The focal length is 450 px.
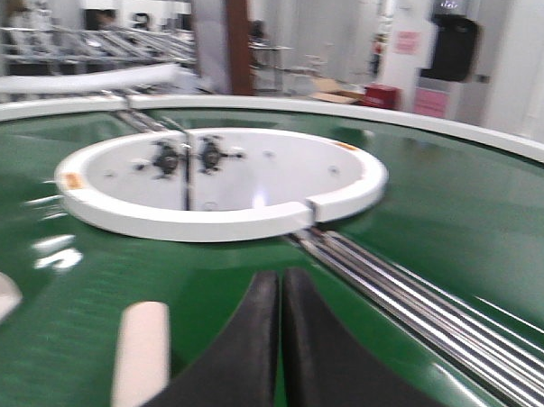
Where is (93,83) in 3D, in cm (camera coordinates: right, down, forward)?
(-73.9, -50.1, 185.5)

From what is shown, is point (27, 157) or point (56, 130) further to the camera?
point (56, 130)

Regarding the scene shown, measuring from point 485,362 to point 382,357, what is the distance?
0.105 m

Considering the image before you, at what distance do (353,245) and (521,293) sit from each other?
0.754ft

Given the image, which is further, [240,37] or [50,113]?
[240,37]

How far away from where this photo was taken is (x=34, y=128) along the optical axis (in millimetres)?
1239

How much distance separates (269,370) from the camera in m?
0.077

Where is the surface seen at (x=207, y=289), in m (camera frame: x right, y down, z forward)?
(-0.080, 0.106, 0.554)

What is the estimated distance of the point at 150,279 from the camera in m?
0.570

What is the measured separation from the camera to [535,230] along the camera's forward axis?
0.760 m

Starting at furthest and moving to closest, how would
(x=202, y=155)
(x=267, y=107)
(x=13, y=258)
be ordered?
(x=267, y=107) → (x=202, y=155) → (x=13, y=258)

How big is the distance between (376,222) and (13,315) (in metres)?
0.543

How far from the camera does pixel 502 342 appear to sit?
1.606 feet

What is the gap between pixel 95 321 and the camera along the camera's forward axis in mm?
493

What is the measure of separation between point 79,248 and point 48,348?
0.206 metres

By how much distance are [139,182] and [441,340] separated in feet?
2.537

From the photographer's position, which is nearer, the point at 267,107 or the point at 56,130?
the point at 56,130

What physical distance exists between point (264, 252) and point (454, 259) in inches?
10.94

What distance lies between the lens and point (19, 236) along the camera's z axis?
2.169 ft

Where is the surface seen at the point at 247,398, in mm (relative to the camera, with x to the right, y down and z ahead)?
(-4, 29, 68)

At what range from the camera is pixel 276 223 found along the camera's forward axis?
67.7 centimetres

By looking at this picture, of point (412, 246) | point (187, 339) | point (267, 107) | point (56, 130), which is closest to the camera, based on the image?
point (187, 339)

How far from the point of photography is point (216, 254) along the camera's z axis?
2.081 ft
